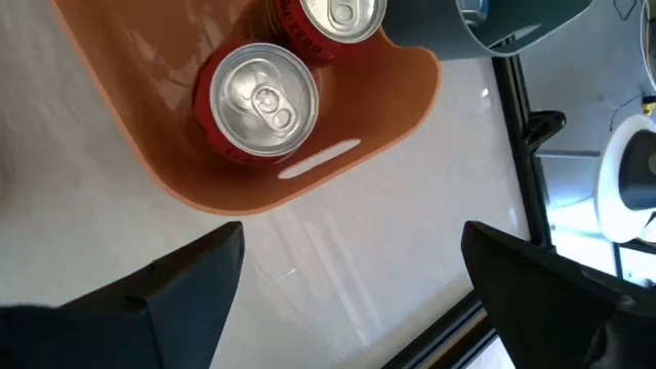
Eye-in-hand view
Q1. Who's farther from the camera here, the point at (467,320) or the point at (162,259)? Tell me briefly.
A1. Looks like the point at (467,320).

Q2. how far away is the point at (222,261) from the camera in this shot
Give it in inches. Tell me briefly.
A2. About 3.4 inches.

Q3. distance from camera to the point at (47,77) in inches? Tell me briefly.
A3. I'd say 8.6 inches.

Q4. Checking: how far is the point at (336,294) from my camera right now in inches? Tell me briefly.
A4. The camera is 13.3 inches from the point at (336,294).

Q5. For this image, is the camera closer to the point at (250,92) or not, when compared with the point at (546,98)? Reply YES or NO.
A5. YES

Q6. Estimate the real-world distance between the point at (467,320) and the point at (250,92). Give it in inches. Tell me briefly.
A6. Just about 15.7 inches.

